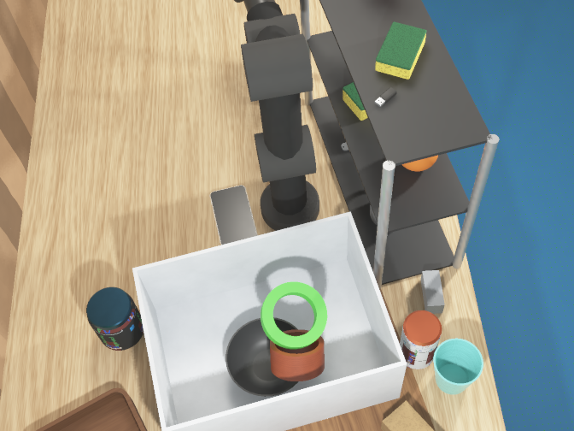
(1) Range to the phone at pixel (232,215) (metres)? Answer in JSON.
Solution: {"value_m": 1.59}
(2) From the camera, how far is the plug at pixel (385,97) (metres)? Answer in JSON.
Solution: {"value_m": 1.20}
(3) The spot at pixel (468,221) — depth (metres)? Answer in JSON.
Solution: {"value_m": 1.35}
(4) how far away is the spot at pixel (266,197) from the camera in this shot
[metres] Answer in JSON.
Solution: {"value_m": 1.57}
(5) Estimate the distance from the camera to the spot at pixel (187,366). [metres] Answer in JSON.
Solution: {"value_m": 1.43}
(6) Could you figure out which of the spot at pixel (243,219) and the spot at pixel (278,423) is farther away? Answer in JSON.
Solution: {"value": "spot at pixel (243,219)"}
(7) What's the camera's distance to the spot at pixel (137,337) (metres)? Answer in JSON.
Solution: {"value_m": 1.44}
